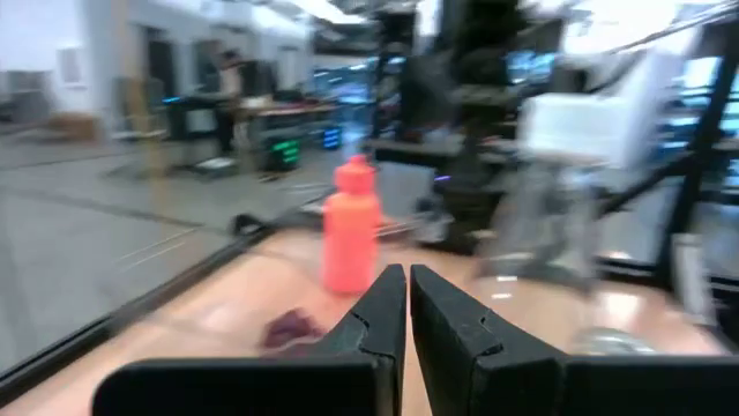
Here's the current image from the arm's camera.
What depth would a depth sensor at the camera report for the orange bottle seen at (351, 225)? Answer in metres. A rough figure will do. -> about 0.5 meters
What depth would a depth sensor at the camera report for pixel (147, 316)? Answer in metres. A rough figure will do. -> about 0.5 meters
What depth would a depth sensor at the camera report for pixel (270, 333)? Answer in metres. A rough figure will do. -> about 0.4 meters
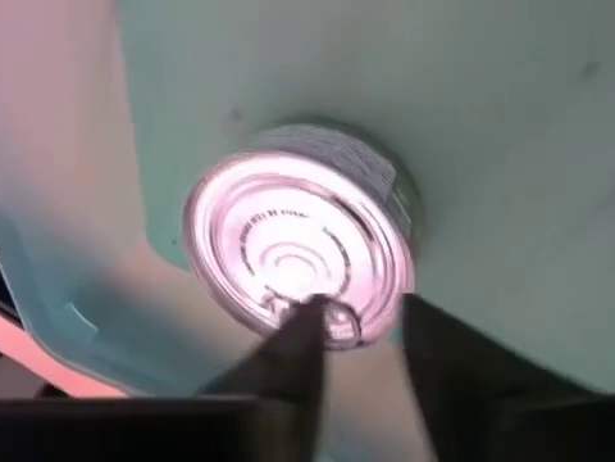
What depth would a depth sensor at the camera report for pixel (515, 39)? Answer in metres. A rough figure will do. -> about 0.1 meters
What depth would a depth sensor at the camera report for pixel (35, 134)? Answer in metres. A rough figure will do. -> about 0.2 meters
